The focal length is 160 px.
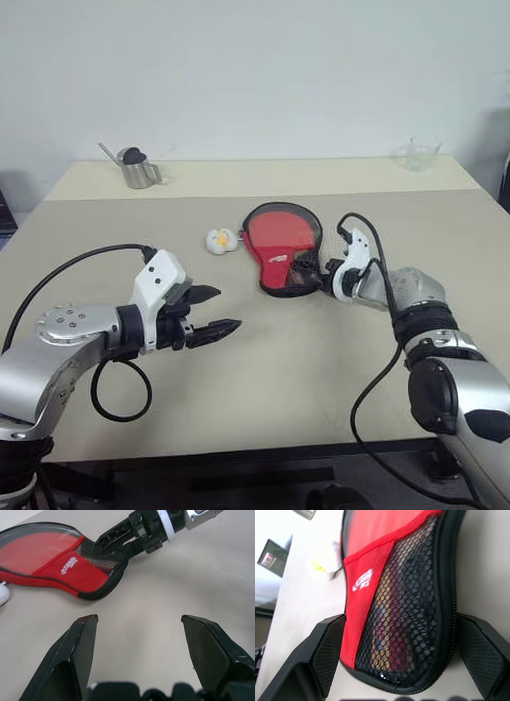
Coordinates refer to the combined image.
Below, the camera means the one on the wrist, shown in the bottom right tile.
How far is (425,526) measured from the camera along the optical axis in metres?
0.098

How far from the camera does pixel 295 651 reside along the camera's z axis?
0.206 ft

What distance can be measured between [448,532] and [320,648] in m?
0.090

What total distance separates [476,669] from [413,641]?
33 millimetres

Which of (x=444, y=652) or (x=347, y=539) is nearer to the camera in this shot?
(x=444, y=652)

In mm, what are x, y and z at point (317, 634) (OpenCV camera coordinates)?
(-28, 13, 71)

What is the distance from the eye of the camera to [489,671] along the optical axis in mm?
65

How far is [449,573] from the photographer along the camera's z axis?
8.1 cm

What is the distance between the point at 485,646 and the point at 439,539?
0.060 m

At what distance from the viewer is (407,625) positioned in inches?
3.70

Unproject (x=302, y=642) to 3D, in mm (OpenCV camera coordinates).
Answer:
(-33, 16, 67)

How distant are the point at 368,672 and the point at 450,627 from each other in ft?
0.215

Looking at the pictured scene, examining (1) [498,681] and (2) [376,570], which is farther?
(2) [376,570]

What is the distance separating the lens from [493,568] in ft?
0.304

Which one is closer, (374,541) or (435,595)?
(435,595)

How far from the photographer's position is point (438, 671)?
78mm

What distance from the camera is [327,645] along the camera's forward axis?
7.3cm
